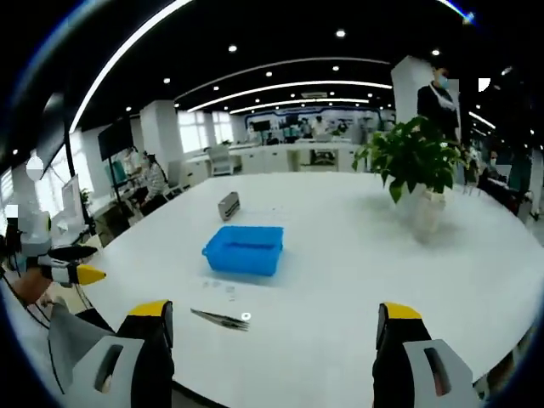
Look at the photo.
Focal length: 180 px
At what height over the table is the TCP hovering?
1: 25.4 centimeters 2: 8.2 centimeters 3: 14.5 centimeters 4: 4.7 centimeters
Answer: 3
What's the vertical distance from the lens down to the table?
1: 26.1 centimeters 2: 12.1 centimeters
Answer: 1
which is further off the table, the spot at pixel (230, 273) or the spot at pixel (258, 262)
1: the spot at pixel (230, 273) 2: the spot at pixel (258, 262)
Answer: 2
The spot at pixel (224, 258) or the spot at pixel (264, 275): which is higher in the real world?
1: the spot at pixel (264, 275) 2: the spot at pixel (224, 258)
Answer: 2
